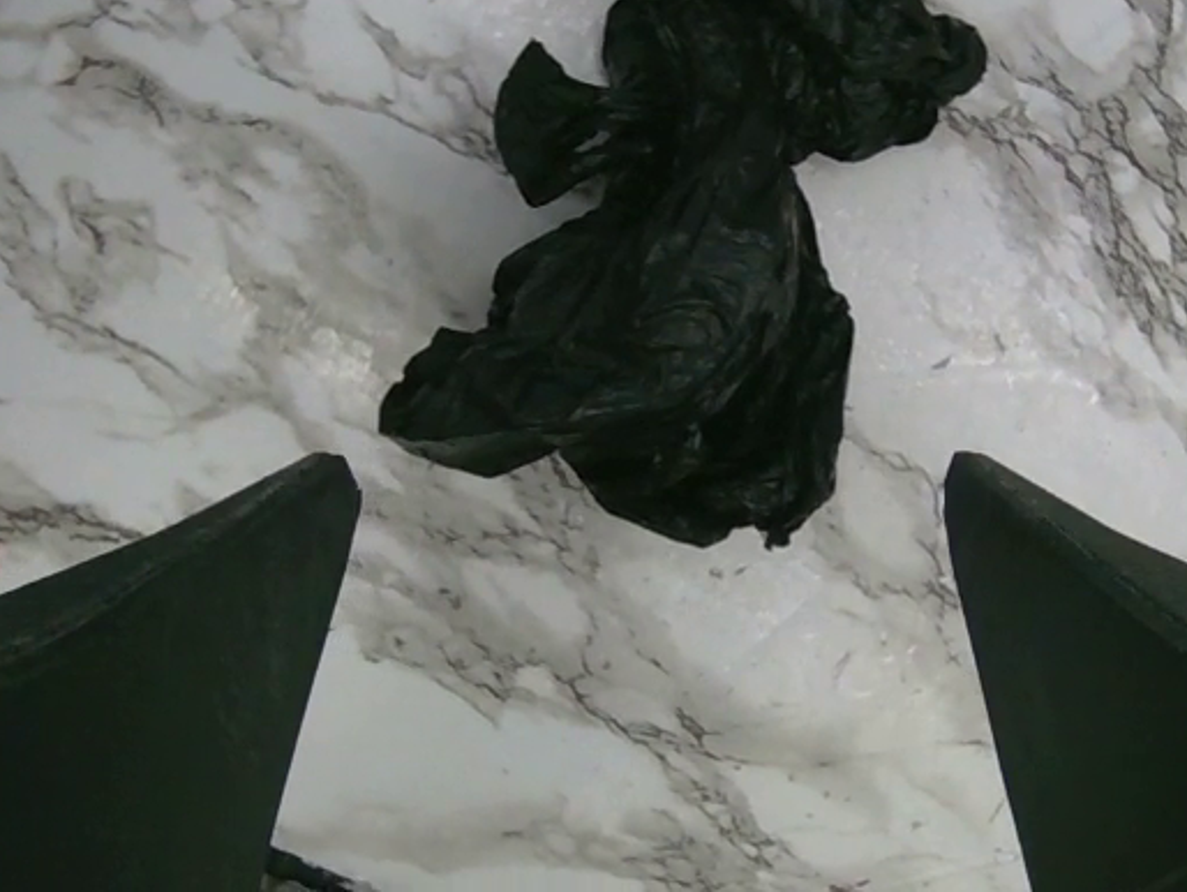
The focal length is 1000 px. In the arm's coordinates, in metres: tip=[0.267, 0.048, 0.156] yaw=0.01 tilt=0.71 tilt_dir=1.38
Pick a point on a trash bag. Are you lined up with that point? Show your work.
Trash bag: at (654, 361)
Going straight down, the gripper lands at: (608, 385)
Offset right in the picture ~ 0.009 m
Offset up in the picture ~ 0.005 m
Picture right, in the arm's axes = (cos(yaw), sin(yaw)) = (cos(0.01), sin(0.01)) = (1.000, 0.010)
Picture up, in the arm's axes = (-sin(yaw), cos(yaw)) = (-0.010, 1.000)
Move = offset right * picture right + offset up * picture up = 0.009 * (1.000, 0.010) + 0.005 * (-0.010, 1.000) = (0.009, 0.005) m
Goal = tip + move = (0.267, 0.048) + (0.009, 0.005) = (0.276, 0.053) m
Distance to move = sqrt(0.009**2 + 0.005**2) = 0.010 m
Lined up (within 0.02 m)? 0.010 < 0.02, so yes
